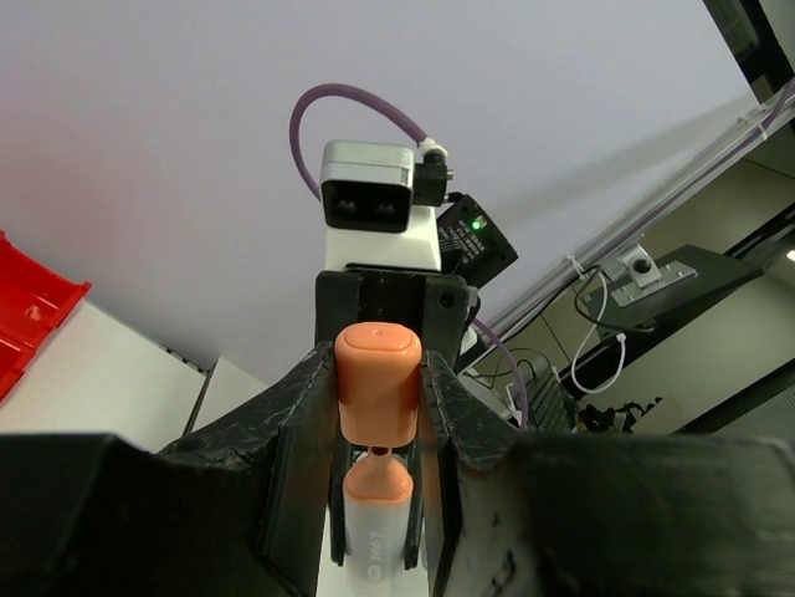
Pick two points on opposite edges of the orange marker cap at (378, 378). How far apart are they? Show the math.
Actual size ≈ 3.7 cm
Edge pixels: (378, 322), (378, 445)
Size in the image = 445 - 322 = 123 px
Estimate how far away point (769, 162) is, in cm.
311.6
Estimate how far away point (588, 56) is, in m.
0.617
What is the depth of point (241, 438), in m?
0.078
